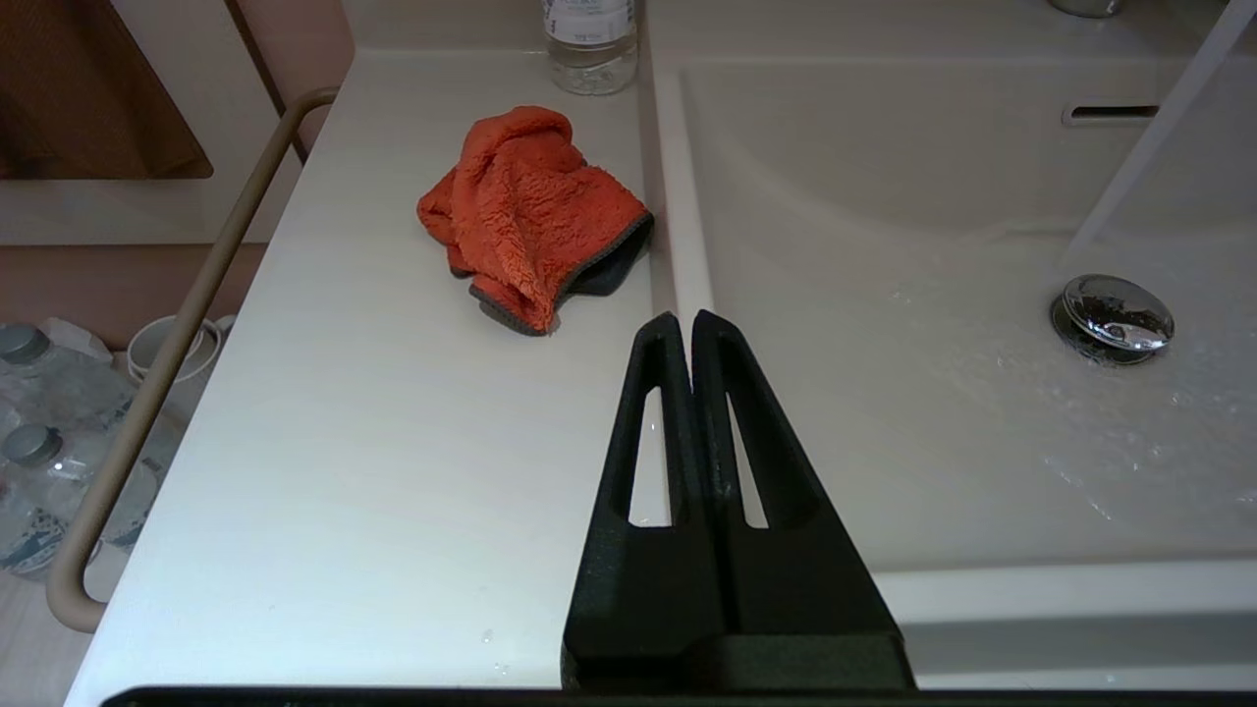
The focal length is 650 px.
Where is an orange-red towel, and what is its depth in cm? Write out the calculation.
Location: (538, 224)
Edge pixels: (463, 144), (596, 294)
Span in the image = √((596 - 463)² + (294 - 144)²) = 200 px
True span ≈ 10.1 cm
Depth = focal length · true span / span in the image = 650 · 10.1 / 200 = 32.8 cm
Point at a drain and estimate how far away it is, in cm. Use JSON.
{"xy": [1111, 320], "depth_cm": 41.3}
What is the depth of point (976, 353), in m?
0.402
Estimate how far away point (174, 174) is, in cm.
59.9
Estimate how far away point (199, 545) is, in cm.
26.0
